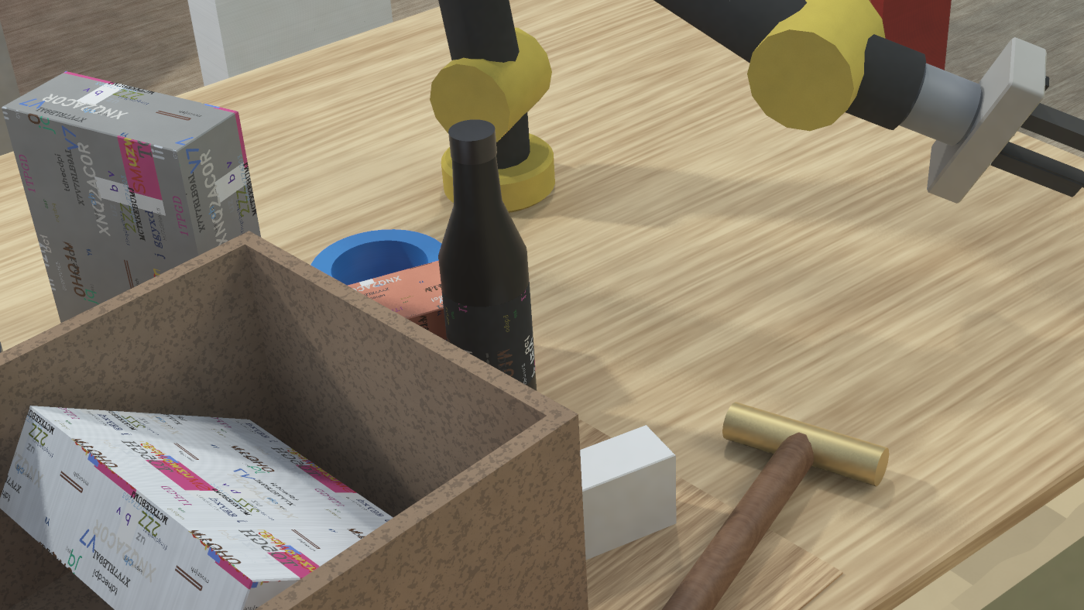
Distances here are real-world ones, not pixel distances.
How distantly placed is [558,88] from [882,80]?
1.740ft

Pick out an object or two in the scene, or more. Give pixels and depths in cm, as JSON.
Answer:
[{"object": "bottle", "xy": [485, 261], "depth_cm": 101.1}]

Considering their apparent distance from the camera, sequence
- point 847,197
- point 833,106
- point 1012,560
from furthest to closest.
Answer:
point 847,197 > point 833,106 > point 1012,560

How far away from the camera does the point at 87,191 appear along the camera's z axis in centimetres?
108.2

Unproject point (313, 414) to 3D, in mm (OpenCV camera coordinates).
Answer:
(-154, 74, 1039)

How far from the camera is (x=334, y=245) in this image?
1.232 metres

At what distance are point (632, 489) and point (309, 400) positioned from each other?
228mm

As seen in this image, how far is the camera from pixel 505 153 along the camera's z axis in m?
1.346

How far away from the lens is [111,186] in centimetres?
106.5

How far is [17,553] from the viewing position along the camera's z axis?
0.962m

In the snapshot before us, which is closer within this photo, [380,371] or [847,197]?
[380,371]

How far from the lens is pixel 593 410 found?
1116 millimetres

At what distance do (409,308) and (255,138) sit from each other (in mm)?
478

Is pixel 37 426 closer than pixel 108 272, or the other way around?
pixel 37 426

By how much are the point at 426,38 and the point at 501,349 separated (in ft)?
2.355

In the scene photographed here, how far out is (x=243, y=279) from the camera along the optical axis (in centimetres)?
101.2

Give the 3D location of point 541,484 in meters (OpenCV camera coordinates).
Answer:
(0.000, 0.097, 0.834)

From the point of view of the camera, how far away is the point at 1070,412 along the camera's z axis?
3.559 feet
